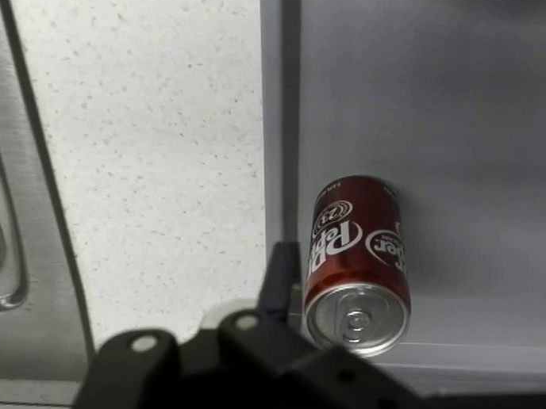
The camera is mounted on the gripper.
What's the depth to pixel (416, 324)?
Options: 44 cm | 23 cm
44 cm
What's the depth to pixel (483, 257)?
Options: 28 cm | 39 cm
39 cm
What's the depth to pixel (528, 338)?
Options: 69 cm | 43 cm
43 cm
